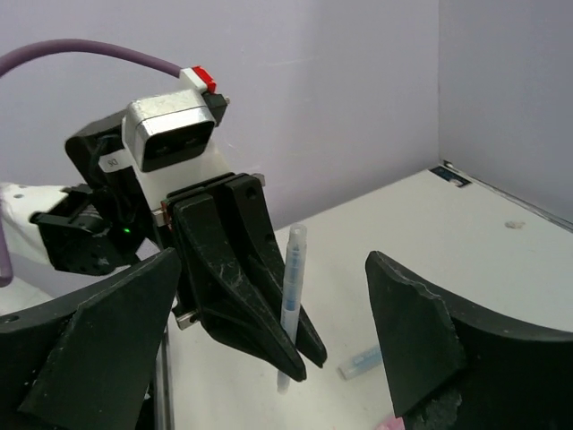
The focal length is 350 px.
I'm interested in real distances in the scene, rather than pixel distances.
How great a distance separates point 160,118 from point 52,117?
0.535 m

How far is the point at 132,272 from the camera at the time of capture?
0.113 meters

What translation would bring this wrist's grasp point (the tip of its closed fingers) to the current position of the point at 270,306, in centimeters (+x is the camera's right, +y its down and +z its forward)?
(-0.4, 3.7, 7.0)

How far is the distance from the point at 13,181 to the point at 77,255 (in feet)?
1.438

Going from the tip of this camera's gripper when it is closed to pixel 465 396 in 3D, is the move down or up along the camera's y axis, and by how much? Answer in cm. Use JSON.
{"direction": "down", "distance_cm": 1.9}

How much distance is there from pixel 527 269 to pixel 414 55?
48.4 cm

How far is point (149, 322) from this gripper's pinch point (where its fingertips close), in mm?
54

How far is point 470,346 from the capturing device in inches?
2.65

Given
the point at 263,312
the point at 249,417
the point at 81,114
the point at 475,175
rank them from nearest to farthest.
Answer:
the point at 263,312
the point at 249,417
the point at 81,114
the point at 475,175

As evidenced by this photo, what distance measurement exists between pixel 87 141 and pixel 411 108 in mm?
727

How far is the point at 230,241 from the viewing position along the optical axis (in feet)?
0.770

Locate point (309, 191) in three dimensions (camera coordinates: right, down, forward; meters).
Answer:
(0.053, -0.068, 0.826)

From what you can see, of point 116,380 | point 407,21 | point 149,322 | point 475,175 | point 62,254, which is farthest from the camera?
point 475,175

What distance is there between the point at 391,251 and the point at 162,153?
539 mm

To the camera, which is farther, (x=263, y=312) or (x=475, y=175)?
(x=475, y=175)

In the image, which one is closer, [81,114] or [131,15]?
[131,15]

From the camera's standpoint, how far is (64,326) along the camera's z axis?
2.91 inches

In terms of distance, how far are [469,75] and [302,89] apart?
1.124 ft

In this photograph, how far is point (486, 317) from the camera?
0.263 feet

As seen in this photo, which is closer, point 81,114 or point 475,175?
point 81,114

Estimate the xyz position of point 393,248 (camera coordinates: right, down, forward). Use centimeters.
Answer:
(20.1, 5.3, 65.9)

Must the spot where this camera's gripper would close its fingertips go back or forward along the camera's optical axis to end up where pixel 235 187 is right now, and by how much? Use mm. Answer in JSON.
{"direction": "forward", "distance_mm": 69}

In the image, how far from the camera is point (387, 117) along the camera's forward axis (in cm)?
79.5

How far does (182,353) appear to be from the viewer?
57.7 cm

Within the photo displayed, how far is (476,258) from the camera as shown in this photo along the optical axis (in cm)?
59.1

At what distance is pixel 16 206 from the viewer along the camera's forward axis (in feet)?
0.996

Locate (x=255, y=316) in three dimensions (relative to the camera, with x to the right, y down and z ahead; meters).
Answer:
(-0.018, 0.057, 0.206)
